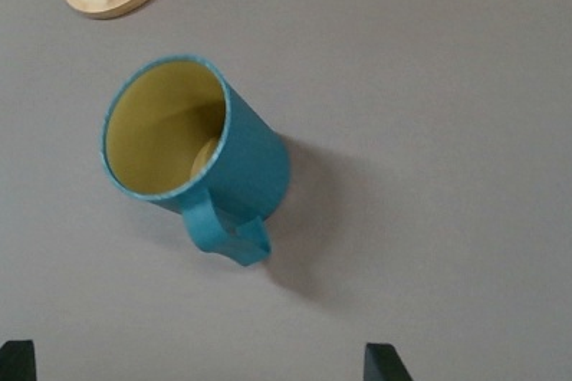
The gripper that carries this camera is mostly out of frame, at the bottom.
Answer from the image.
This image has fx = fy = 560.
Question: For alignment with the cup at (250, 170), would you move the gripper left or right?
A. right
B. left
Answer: A. right

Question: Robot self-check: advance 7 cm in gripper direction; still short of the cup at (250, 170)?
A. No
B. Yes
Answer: B. Yes

